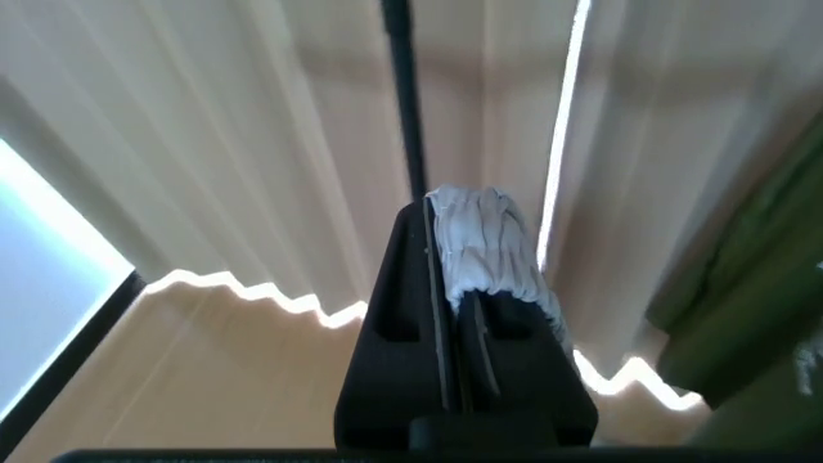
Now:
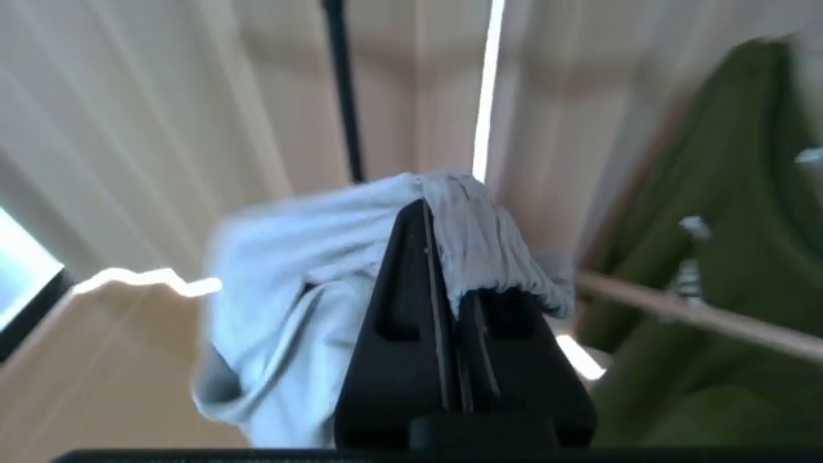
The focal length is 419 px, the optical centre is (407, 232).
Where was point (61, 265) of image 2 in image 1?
[132, 267]
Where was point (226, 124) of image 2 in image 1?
[283, 136]
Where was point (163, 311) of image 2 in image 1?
[225, 313]
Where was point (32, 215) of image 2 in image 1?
[107, 220]
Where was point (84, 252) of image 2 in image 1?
[152, 255]
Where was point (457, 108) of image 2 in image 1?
[529, 119]
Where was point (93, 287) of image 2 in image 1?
[161, 288]
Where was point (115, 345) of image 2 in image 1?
[181, 344]
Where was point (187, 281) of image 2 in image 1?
[245, 284]
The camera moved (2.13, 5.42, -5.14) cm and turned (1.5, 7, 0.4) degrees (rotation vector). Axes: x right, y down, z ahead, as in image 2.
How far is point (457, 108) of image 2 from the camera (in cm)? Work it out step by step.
Same point in image 1: (529, 119)
Lens distortion: small
Without the rotation = (529, 119) rotated by (-1.5, -7, -0.4) degrees = (474, 133)
Disparity in y = 133 - 108 = 25 px
Pixels from centre = 133 - 232 = -99 px
Depth = (focal length × move down - pixels from centre × move ahead) / disparity = (419 × 5.42 - (-99) × (-5.14)) / 25 = (2270.98 - 508.86) / 25 = 1762.12 / 25 = 70.5 cm
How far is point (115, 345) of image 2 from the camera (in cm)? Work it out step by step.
Same point in image 1: (181, 344)
Lens distortion: small
Without the rotation = (181, 344) rotated by (-1.5, -7, -0.4) degrees = (109, 367)
Disparity in y = 367 - 345 = 22 px
Pixels from centre = 367 - 232 = 135 px
Depth = (focal length × move down - pixels from centre × move ahead) / disparity = (419 × 5.42 - 135 × (-5.14)) / 22 = (2270.98 - (-693.9)) / 22 = 2964.88 / 22 = 134.8 cm
